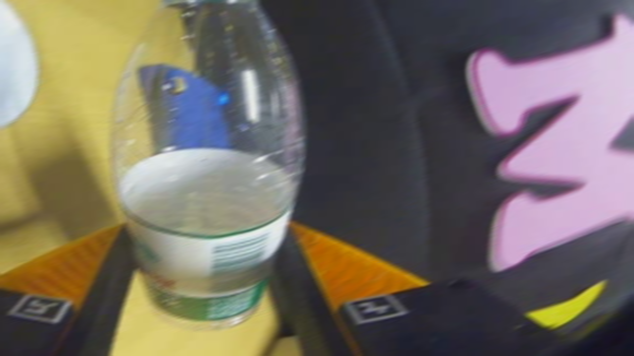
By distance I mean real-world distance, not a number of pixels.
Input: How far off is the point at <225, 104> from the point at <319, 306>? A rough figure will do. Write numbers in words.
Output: eight centimetres
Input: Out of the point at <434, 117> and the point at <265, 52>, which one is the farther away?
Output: the point at <434, 117>
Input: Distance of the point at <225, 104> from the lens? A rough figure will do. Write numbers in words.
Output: eight centimetres
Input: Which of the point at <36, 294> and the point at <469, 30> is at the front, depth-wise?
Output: the point at <36, 294>
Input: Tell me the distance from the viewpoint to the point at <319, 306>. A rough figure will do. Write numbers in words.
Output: ten centimetres
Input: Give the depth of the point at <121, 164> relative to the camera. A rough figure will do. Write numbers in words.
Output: nine centimetres
